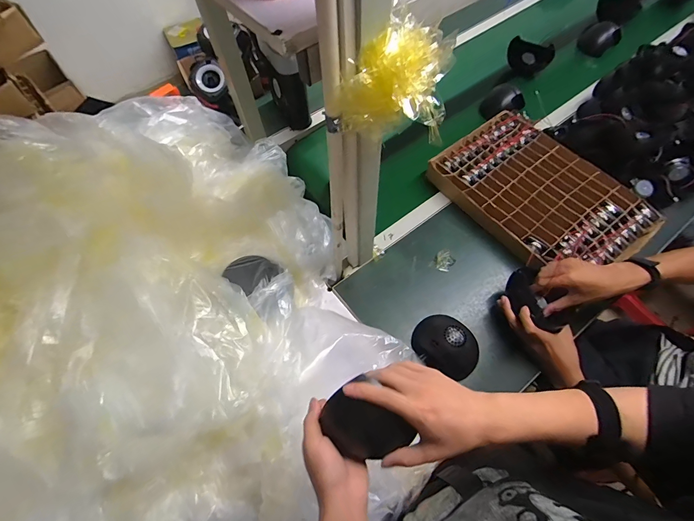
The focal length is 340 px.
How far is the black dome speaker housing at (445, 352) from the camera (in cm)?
67.0
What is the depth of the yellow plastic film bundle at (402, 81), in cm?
36.1
